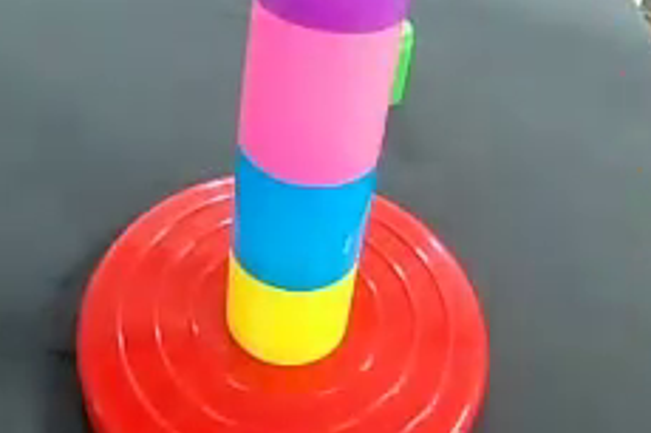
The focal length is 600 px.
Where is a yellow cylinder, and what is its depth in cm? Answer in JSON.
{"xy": [278, 326], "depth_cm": 20.8}
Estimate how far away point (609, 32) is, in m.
0.511
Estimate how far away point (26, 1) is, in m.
0.439
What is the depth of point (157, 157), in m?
0.326
